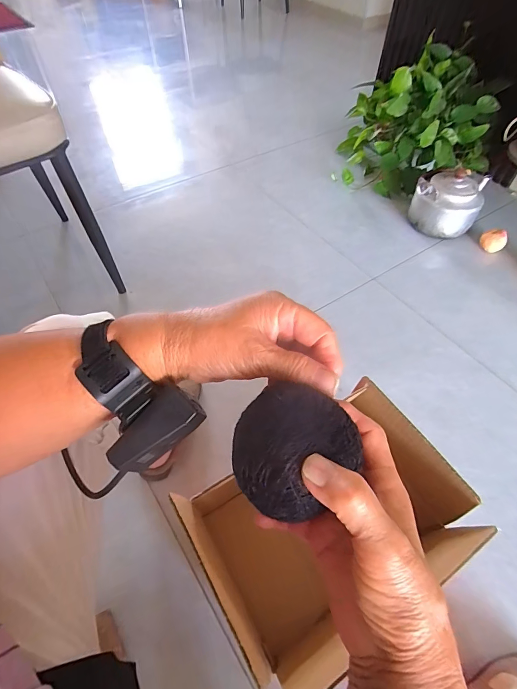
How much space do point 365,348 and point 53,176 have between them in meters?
0.983

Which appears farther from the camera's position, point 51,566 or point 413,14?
point 413,14

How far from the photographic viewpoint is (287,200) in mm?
1291

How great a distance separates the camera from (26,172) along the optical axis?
3.444ft

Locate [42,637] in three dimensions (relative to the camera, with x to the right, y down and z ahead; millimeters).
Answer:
(-156, 211, 260)

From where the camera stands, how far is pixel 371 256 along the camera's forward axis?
1.116 metres

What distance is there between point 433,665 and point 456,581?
0.646 metres

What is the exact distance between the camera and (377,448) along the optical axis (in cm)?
24.2

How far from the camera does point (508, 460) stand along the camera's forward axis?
0.768 m

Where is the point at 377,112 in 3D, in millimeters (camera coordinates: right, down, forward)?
(457, -886, 1379)

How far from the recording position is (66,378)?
0.257 metres

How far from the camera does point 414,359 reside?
2.982 ft

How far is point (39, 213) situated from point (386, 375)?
45.95 inches

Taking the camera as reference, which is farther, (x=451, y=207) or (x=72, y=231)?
(x=72, y=231)

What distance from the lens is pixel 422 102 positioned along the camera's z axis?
3.957ft

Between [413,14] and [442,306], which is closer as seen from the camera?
[442,306]

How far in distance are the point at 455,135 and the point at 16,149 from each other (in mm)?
1280

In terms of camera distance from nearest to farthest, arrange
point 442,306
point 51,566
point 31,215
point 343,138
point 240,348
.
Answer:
point 240,348
point 51,566
point 442,306
point 31,215
point 343,138

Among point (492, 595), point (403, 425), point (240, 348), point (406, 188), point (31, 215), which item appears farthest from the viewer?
point (406, 188)

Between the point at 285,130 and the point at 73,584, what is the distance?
79.42 inches

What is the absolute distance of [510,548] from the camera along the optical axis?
66.7 centimetres

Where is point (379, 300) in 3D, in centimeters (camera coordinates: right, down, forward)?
(33.9, -12.2, 101.2)

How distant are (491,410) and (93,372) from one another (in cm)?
89.3
